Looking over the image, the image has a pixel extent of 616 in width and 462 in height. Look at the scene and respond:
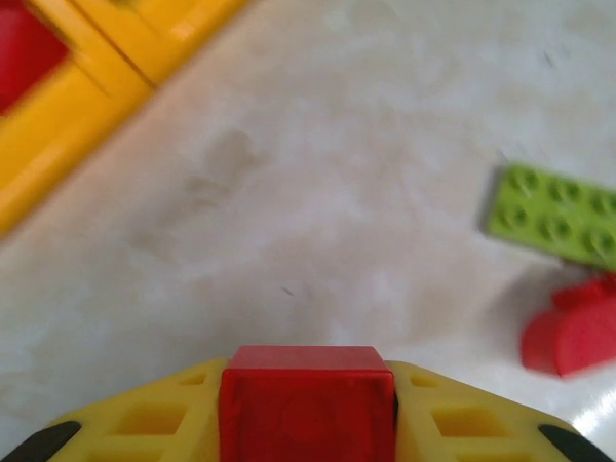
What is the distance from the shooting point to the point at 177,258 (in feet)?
0.617

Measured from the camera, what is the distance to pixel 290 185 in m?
0.189

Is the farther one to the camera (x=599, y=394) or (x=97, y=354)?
(x=97, y=354)

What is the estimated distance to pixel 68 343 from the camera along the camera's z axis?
186 mm

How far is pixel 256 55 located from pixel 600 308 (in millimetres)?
185

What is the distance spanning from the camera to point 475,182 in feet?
0.582

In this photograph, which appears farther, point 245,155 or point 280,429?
point 245,155

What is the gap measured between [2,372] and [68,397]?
3.7 cm

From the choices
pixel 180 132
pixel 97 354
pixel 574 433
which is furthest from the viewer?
pixel 180 132

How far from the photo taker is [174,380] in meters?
0.079

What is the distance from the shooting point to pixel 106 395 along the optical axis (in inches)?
6.99

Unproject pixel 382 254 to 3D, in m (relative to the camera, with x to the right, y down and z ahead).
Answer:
(0.032, 0.010, 0.176)

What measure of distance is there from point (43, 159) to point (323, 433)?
166 millimetres

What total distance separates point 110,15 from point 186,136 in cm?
6.0

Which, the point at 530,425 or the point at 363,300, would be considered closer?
the point at 530,425

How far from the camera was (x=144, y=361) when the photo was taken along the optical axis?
7.04 inches

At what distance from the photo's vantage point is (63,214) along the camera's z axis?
202 millimetres

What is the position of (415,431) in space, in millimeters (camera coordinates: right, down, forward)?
(17, 31, 62)

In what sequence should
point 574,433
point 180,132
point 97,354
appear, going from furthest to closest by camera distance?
1. point 180,132
2. point 97,354
3. point 574,433

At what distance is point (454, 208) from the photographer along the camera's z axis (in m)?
0.176

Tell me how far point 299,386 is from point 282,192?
124 millimetres

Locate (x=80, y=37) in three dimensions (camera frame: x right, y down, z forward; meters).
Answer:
(-0.090, -0.077, 0.159)

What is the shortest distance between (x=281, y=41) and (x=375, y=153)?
0.079 meters
